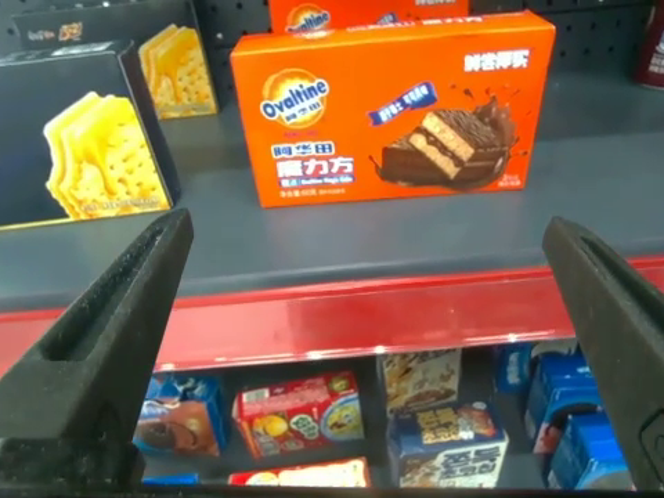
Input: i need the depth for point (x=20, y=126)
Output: 26.3 cm
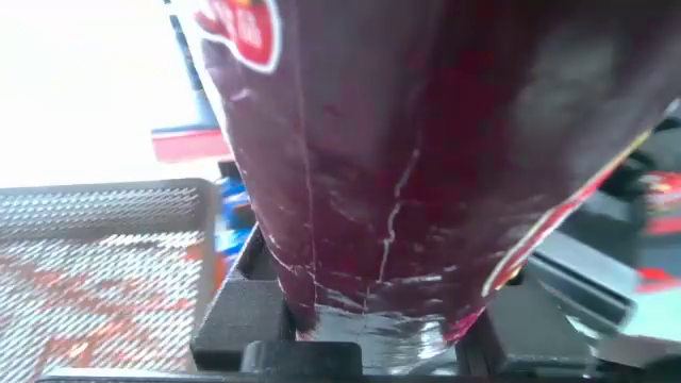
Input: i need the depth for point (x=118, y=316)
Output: 39.1 cm
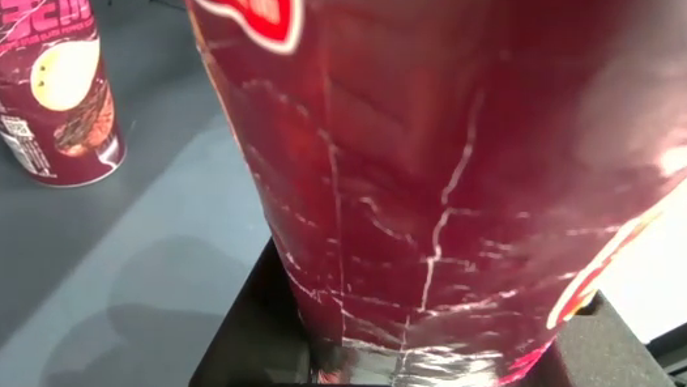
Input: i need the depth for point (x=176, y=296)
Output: 27.9 cm
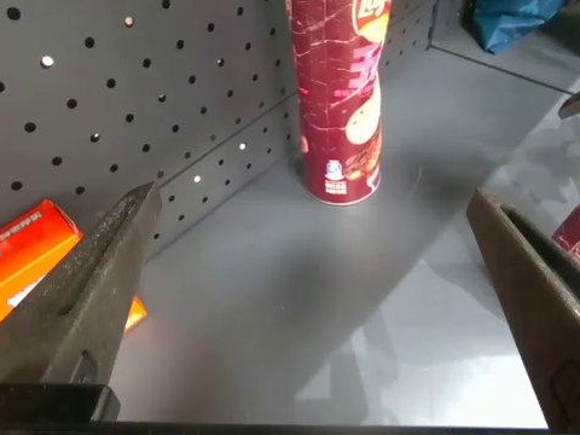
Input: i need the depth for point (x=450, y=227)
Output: 31.5 cm
